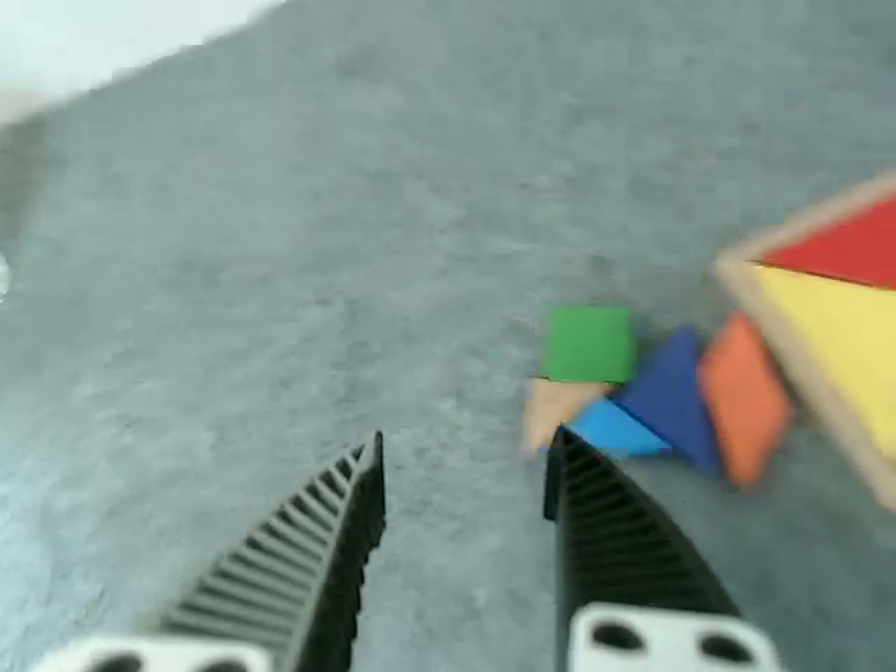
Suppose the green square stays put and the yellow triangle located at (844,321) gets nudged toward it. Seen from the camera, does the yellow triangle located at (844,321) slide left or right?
left
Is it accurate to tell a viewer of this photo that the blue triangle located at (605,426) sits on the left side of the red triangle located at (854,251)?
yes
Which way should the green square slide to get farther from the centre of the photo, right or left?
right
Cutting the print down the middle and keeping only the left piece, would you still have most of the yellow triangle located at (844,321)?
no
